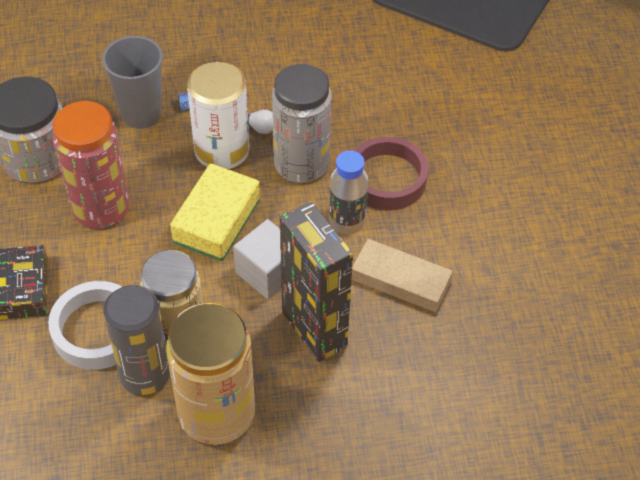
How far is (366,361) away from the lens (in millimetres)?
1270

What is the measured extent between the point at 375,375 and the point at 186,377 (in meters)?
0.24

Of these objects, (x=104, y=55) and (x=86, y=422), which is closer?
(x=86, y=422)

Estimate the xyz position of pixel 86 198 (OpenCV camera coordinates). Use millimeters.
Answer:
(-258, -46, 1318)

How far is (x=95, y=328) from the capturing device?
1.29m

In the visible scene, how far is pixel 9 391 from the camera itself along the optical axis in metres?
1.24

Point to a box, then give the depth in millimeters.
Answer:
(401, 275), 1310 millimeters

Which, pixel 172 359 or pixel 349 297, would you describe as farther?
pixel 349 297

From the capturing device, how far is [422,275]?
51.58 inches

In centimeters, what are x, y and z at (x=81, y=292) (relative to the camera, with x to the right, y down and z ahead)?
(-25.8, 5.7, 128.9)

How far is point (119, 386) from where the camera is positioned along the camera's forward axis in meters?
1.25

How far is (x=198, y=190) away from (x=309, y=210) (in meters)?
0.23

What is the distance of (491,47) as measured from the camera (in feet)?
5.07

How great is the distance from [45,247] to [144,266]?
20.5 centimetres

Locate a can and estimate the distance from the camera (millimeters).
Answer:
[137, 339], 1150 millimeters

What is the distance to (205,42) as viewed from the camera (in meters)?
1.55

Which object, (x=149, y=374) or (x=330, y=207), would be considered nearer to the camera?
(x=149, y=374)

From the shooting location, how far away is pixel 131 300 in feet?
3.78

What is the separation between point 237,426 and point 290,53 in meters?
0.55
